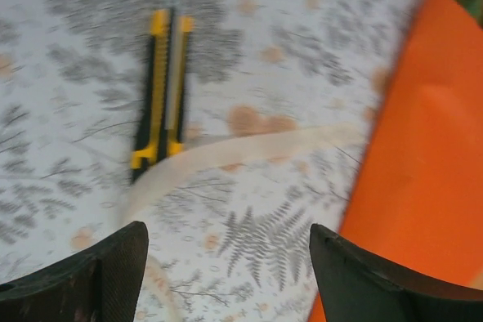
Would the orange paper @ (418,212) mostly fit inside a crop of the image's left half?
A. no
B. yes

A. no

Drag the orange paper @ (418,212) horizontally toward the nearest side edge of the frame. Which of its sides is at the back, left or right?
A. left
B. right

A. left

